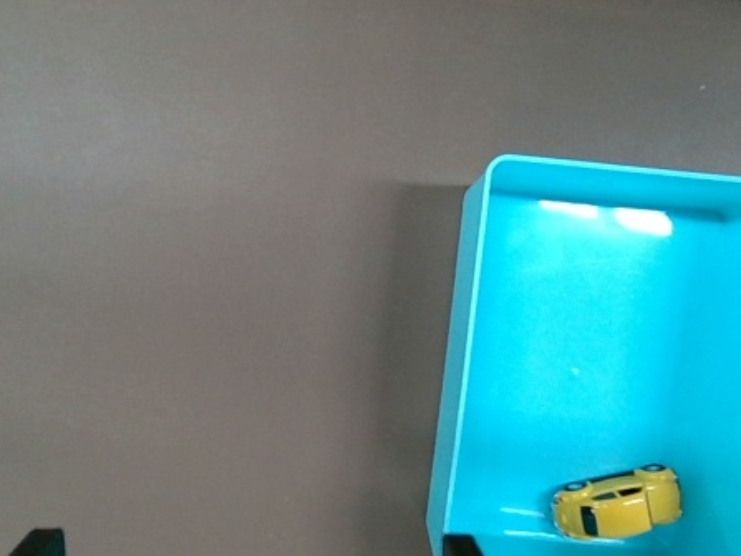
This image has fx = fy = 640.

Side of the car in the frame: right.
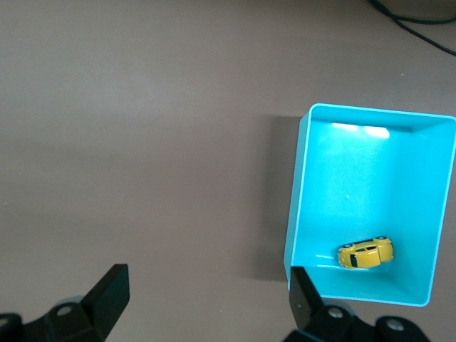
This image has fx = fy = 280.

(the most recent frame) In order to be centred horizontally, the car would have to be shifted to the left.
